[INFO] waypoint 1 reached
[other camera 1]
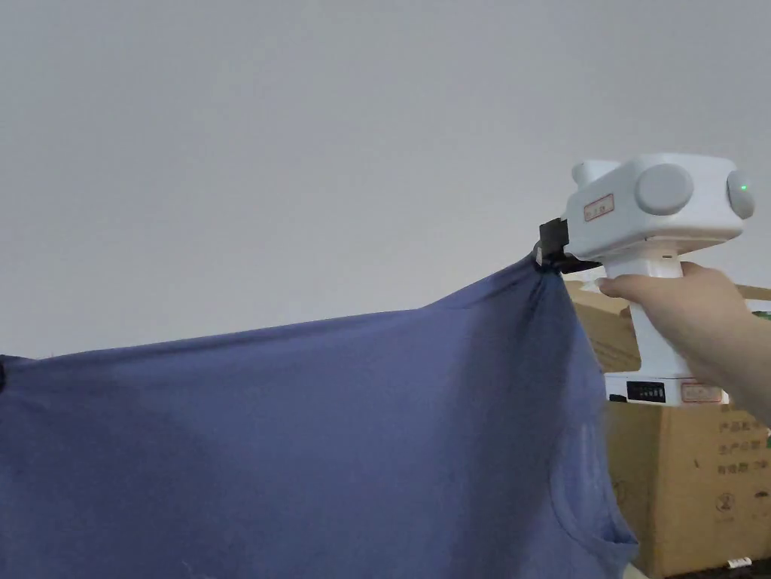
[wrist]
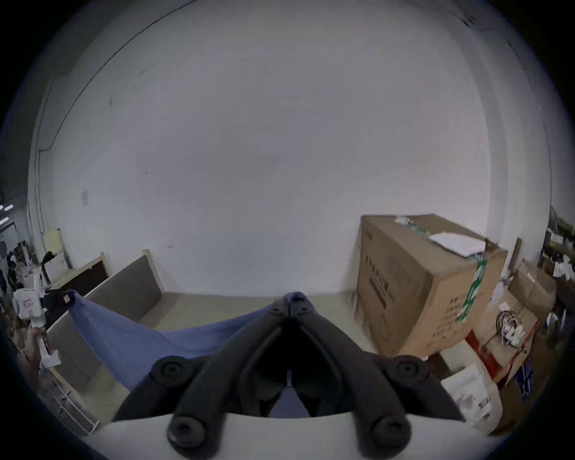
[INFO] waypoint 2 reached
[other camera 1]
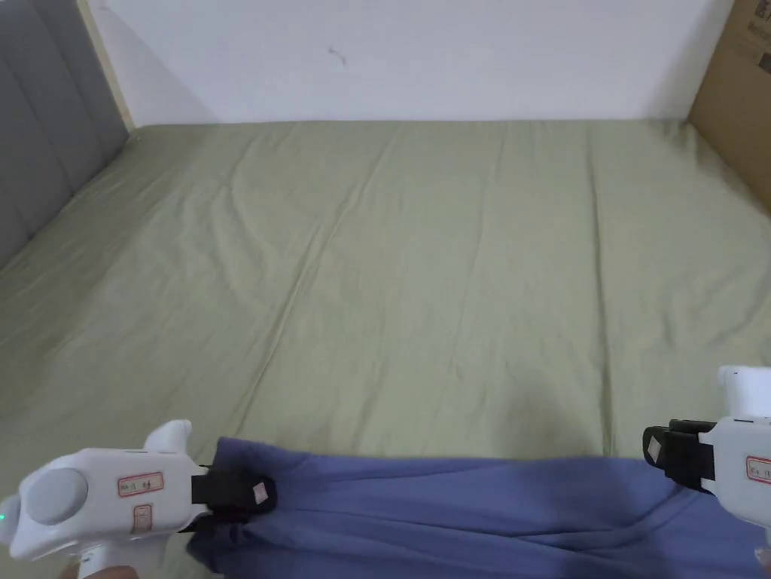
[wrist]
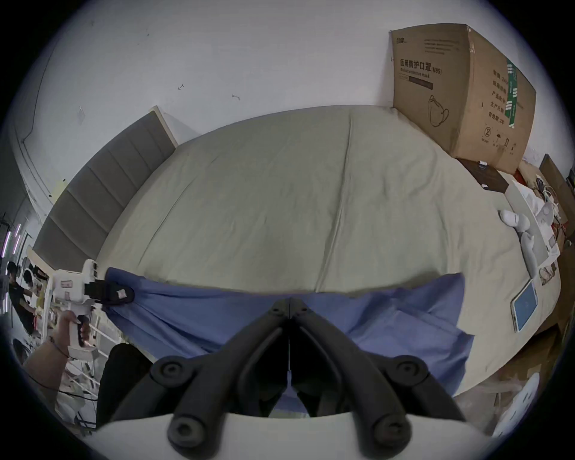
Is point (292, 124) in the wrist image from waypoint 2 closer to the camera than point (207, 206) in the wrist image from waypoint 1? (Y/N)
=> Y.
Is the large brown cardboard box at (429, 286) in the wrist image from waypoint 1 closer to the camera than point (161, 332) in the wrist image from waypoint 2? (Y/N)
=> N.
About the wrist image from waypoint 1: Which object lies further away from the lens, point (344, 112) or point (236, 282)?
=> point (236, 282)
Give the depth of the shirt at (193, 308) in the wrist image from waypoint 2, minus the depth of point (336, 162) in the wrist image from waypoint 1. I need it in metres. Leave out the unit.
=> -0.573
